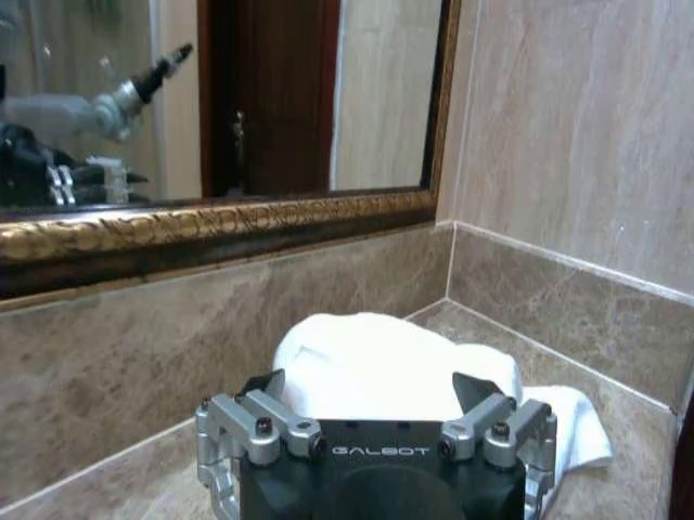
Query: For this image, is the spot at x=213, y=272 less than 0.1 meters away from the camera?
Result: No.
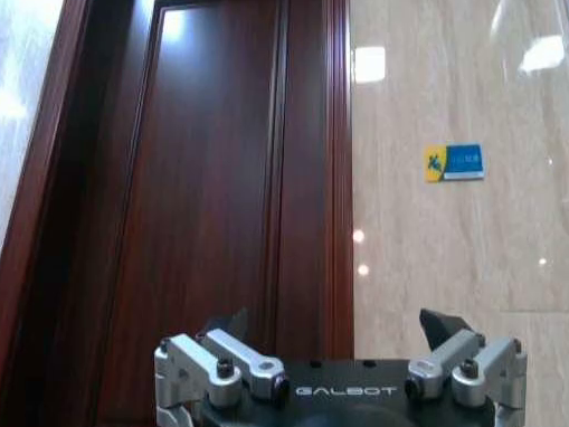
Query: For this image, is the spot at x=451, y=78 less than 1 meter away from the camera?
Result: Yes.
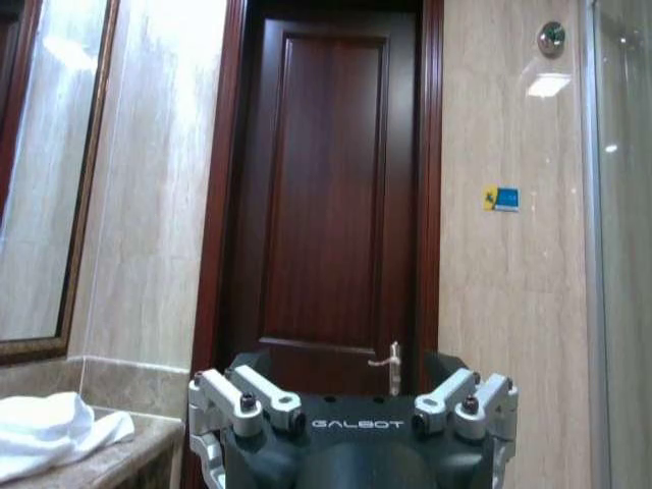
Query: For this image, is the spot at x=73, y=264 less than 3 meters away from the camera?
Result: Yes.
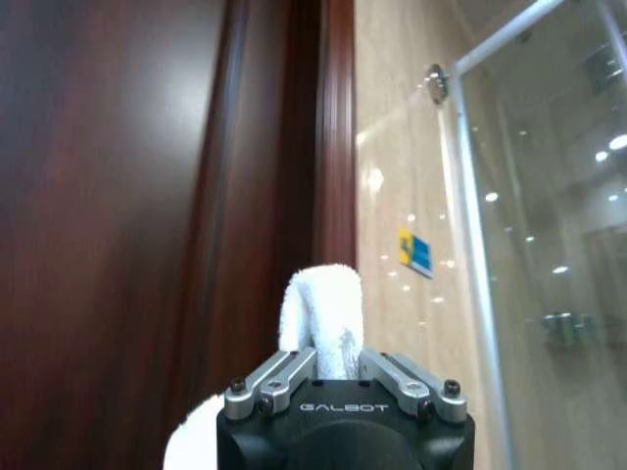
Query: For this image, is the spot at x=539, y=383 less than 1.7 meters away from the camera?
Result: Yes.
